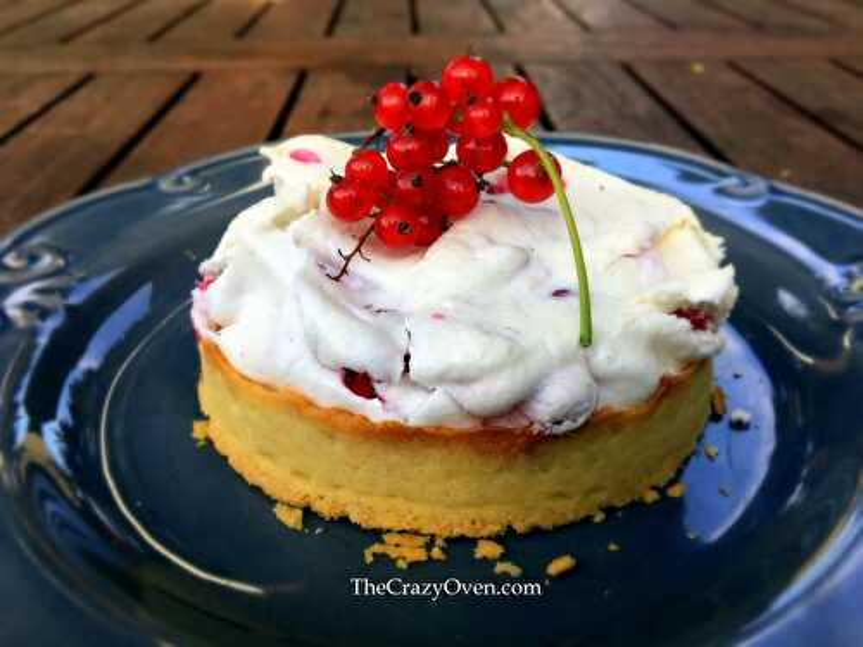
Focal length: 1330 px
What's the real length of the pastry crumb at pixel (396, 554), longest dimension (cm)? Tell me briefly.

1.2cm, roughly.

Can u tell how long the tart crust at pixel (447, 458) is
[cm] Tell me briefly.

8.7cm or so.

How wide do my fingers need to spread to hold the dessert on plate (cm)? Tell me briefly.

That'd be about 9.7cm.

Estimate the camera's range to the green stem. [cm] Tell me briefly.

23.0cm from the camera.

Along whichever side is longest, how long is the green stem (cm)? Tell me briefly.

Around 4.3cm long.

